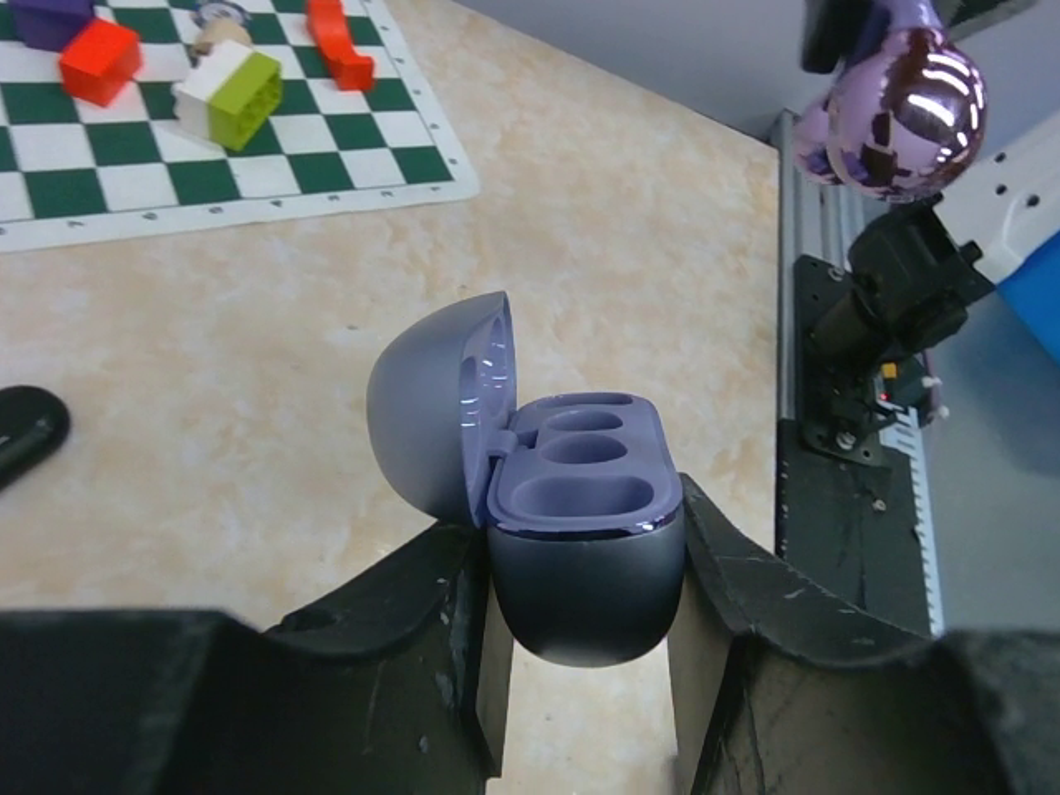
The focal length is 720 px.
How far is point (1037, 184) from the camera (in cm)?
42.2
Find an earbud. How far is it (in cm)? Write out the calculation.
Location: (895, 128)
Edge pixels: (844, 73), (975, 155)
Span in pixels = √((975 - 844)² + (155 - 73)²) = 155 px
Real span ≈ 1.7 cm
Distance from the camera = focal length · real span / span in pixels = 720 · 1.7 / 155 = 7.9 cm
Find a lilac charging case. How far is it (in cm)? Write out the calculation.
Location: (549, 472)
Edge pixels: (420, 320), (668, 625)
Span in pixels = √((668 - 420)² + (625 - 320)²) = 393 px
Real span ≈ 5.7 cm
Distance from the camera = focal length · real span / span in pixels = 720 · 5.7 / 393 = 10.4 cm
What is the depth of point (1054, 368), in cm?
69.6
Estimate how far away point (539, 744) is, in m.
0.365
